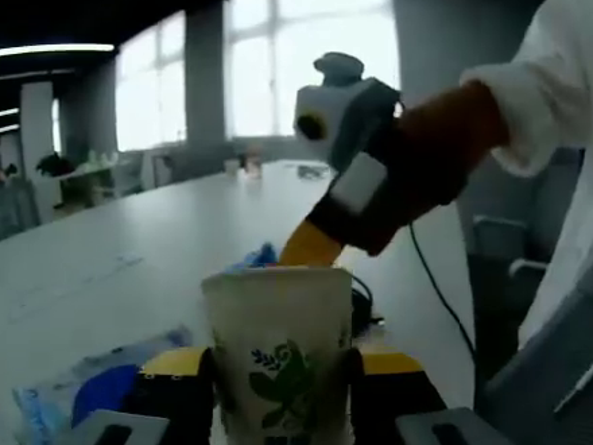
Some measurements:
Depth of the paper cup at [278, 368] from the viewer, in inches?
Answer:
3.3 in
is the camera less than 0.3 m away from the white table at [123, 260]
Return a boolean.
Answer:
false
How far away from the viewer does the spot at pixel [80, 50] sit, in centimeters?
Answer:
296.6 cm
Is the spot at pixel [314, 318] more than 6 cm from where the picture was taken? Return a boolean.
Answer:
true
